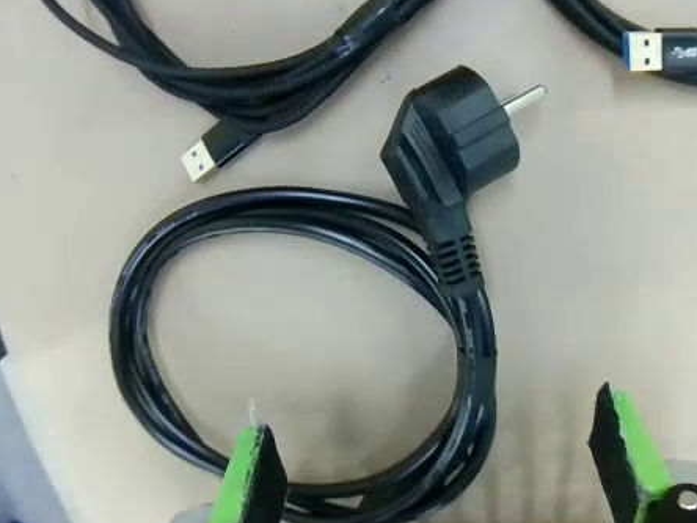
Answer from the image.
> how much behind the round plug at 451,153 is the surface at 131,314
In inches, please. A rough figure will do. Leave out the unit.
3
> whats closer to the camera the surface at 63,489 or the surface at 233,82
surface at 233,82
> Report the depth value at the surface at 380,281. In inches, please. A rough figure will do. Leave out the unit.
9
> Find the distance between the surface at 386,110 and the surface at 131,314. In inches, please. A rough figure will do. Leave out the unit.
5
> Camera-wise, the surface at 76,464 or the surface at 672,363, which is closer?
surface at 672,363
